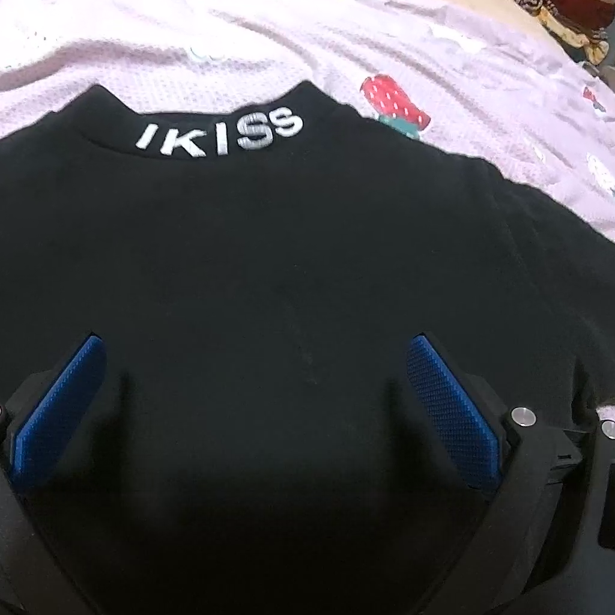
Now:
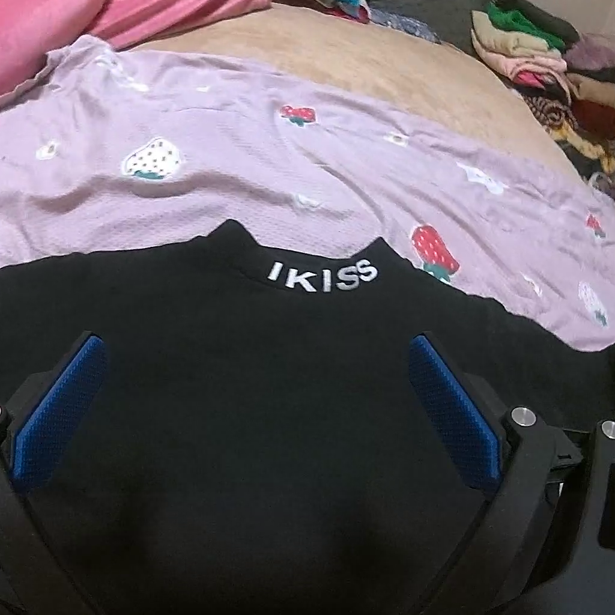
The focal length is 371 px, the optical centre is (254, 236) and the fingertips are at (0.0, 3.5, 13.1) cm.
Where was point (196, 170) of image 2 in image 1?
[64, 43]
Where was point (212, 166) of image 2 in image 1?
[86, 36]
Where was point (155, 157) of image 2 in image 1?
[29, 48]
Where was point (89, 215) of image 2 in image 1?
out of view
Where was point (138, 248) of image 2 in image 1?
out of view
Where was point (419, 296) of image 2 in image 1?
[375, 154]
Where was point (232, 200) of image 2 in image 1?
[109, 70]
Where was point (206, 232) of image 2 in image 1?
[61, 107]
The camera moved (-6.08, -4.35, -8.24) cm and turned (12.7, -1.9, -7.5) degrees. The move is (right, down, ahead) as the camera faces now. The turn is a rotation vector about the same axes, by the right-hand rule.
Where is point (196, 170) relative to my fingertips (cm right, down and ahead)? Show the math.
In image 1: (64, 43)
Lens distortion: too large to triangulate
Estimated depth ≈ 33.0 cm
Right of the camera = (x − centre x) × depth ÷ focal length = (196 − 254) × 33.0 ÷ 371 = -5.2 cm
Down from the camera = (y − centre y) × depth ÷ focal length = (170 − 236) × 33.0 ÷ 371 = -5.9 cm
From the fingertips = (right, down, depth) − fingertips = (-5.2, -5.9, 33.0) − (0.0, 3.5, 13.1) = (-5.2, -9.4, 19.9) cm
Would the fingertips close on that exact spot? no
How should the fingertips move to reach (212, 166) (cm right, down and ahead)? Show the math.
In image 1: (86, 36)
Lens distortion: too large to triangulate
Estimated depth ≈ 34.0 cm
Right of the camera = (x − centre x) × depth ÷ focal length = (212 − 254) × 34.0 ÷ 371 = -3.8 cm
Down from the camera = (y − centre y) × depth ÷ focal length = (166 − 236) × 34.0 ÷ 371 = -6.4 cm
From the fingertips = (right, down, depth) − fingertips = (-3.8, -6.4, 34.0) − (0.0, 3.5, 13.1) = (-3.8, -9.9, 20.9) cm
Would the fingertips close on that exact spot? no
